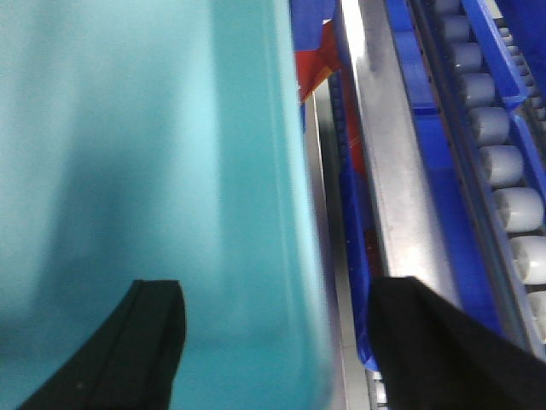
point x=505, y=186-point x=72, y=314 closer to camera: Point x=72, y=314
point x=56, y=97 observed depth: 23.6 cm
depth to point x=103, y=77: 24.1 cm
point x=240, y=204 range from camera: 22.4 cm
point x=240, y=204 distance from point x=158, y=366: 14.3 cm
viewer distance to point x=158, y=366: 8.4 cm
point x=235, y=126 observed depth: 23.7 cm
